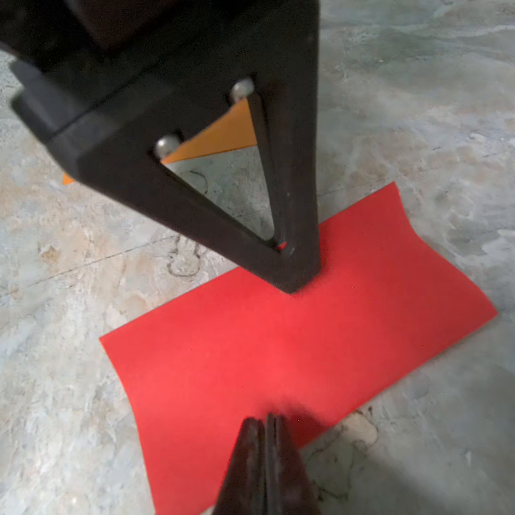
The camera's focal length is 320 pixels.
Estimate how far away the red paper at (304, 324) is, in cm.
11.2
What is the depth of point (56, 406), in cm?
11.0
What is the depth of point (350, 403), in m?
0.100
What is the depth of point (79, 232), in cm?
14.9
